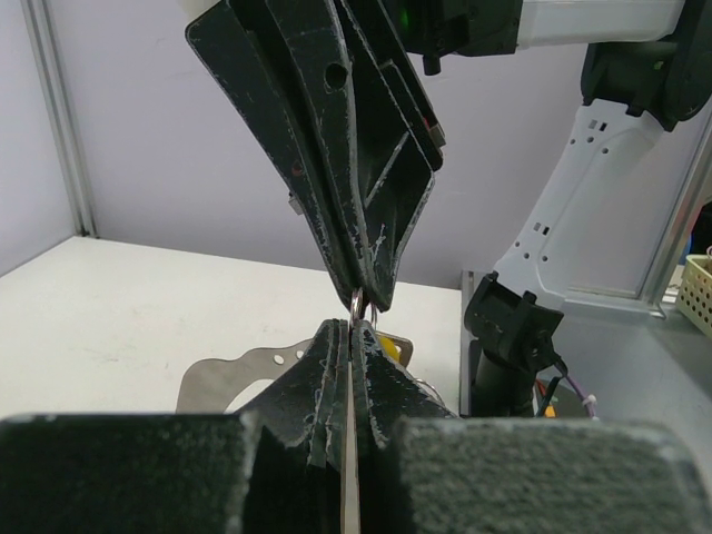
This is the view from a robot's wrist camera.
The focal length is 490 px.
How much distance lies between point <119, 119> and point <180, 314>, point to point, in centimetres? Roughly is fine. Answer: 40 cm
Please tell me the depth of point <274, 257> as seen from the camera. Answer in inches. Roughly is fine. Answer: 35 in
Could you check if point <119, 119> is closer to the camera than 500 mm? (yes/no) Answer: No
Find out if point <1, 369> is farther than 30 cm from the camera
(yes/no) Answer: Yes
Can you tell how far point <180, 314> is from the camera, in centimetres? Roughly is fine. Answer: 67 cm
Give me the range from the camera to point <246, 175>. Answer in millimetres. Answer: 834 mm
